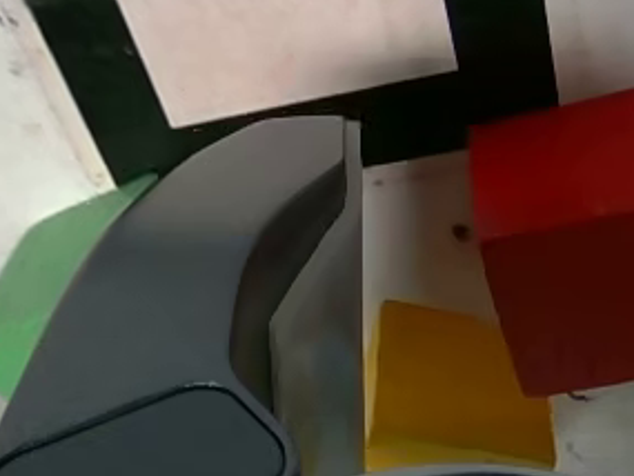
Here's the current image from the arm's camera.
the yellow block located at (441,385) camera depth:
19 cm.
